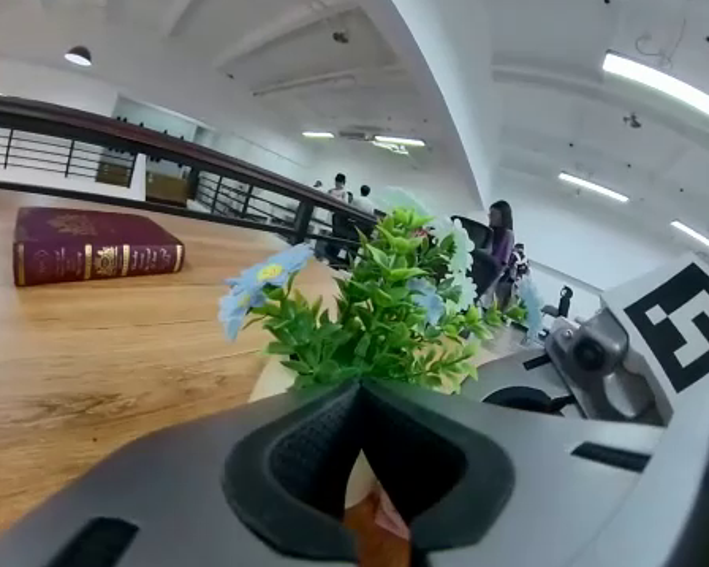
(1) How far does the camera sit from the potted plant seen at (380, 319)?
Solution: approximately 11.7 cm
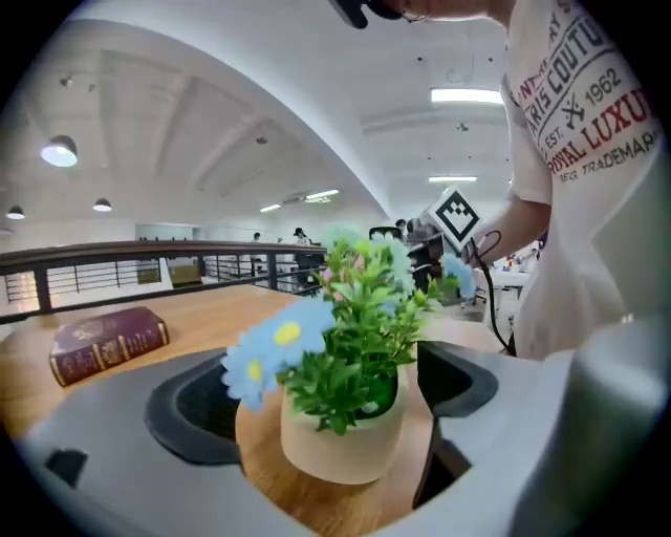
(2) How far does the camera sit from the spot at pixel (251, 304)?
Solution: approximately 47.1 cm
